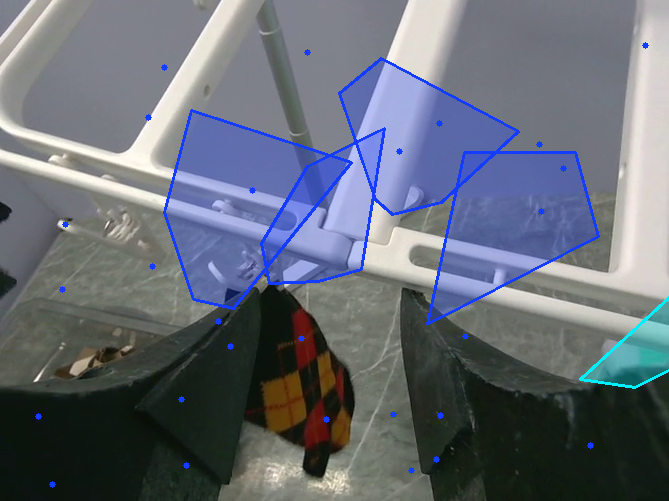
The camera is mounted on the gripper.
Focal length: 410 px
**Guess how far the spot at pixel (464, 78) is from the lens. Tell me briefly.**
From the lens, the spot at pixel (464, 78) is about 0.565 meters away.

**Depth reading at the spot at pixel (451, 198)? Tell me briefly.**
The estimated depth of the spot at pixel (451, 198) from the camera is 0.731 meters.

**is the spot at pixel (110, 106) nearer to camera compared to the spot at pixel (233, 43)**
no

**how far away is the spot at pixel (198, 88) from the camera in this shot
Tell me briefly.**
The spot at pixel (198, 88) has a depth from the camera of 0.178 meters.

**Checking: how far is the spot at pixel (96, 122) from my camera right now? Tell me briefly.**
In camera coordinates, the spot at pixel (96, 122) has a depth of 0.703 meters.

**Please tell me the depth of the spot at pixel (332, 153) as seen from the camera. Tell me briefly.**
From where the picture was taken, the spot at pixel (332, 153) is about 0.696 meters away.

